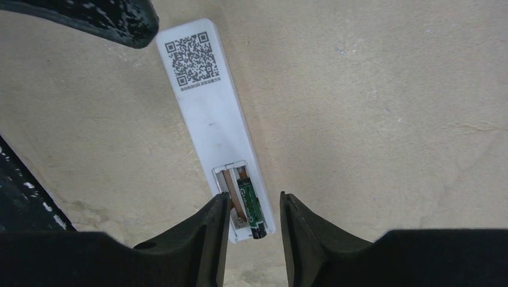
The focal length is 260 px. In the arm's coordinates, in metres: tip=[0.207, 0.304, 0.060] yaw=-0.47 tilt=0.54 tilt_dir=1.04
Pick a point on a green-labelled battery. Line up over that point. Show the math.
Green-labelled battery: at (247, 194)
Spot straight below the gripper: (254, 174)
Gap right in the picture ≈ -0.005 m
Gap up in the picture ≈ -0.014 m
Picture right, in the arm's axes = (cos(yaw), sin(yaw)) = (cos(-0.47), sin(-0.47)) = (0.892, -0.453)
Picture up, in the arm's axes = (-sin(yaw), cos(yaw)) = (0.453, 0.892)
Move = gap right * picture right + gap up * picture up = -0.005 * (0.892, -0.453) + (-0.014) * (0.453, 0.892) = (-0.011, -0.010) m
New position = tip + move = (0.207, 0.304) + (-0.011, -0.010) = (0.196, 0.294) m
Distance to move = sqrt((-0.011)^2 + (-0.010)^2) = 0.015 m
Lined up before the move (within 0.02 m)? 0.015 < 0.02, so yes
